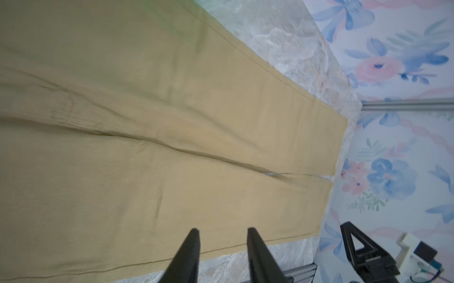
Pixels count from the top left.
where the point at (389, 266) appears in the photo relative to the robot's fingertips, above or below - below
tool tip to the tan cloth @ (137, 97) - 21 centimeters
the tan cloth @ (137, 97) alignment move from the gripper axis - left by 12 centimeters / up by 4 centimeters
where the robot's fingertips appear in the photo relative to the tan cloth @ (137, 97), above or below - below
